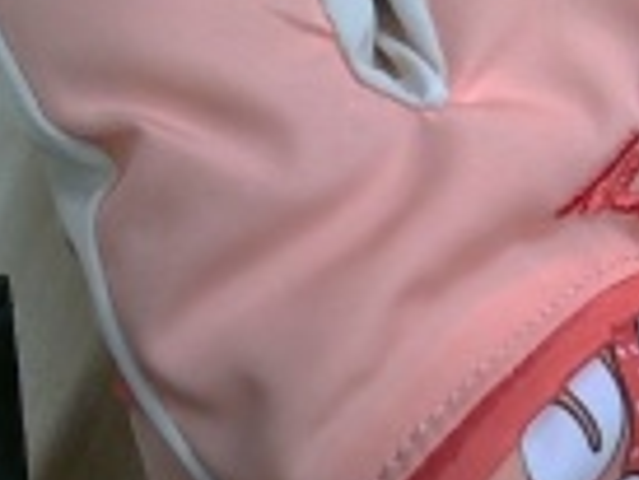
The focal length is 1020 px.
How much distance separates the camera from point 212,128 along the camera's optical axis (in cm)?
7.2

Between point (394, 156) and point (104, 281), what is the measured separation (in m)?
0.023

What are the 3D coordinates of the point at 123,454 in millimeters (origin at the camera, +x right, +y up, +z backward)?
(-24, -26, -124)

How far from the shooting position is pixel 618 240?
80mm

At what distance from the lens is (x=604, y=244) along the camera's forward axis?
0.262 feet

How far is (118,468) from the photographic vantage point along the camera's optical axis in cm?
12.3

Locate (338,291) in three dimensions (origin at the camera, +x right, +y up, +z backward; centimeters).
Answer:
(0.1, -0.4, -7.2)

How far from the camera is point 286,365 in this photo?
7.1 centimetres

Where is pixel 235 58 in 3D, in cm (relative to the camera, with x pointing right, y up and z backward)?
(-0.6, 1.3, -7.3)

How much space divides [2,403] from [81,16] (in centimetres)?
3.7

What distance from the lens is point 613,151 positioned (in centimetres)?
8.0

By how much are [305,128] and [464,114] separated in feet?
0.040

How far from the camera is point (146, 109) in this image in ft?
0.237

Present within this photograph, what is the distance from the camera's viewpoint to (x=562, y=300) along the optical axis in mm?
77

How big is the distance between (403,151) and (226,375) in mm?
21

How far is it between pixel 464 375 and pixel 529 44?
0.085 feet

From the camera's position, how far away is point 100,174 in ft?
0.242
